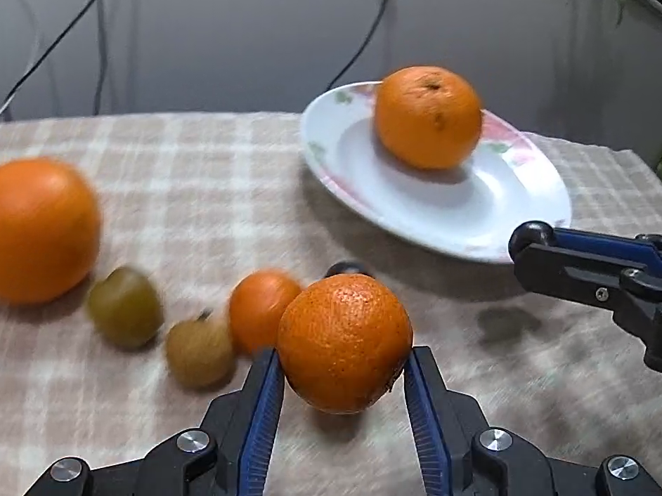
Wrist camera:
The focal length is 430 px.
Nearer to camera: the brown fruit located at (200, 354), or the mandarin?
a) the brown fruit b) the mandarin
Answer:
b
The green-brown fruit located at (123, 308) or the plate, which one's closer?
a) the plate b) the green-brown fruit
Answer:
b
teleop here, will the mandarin fit between the pads at 3 inches open?
a) No b) Yes
Answer:
b
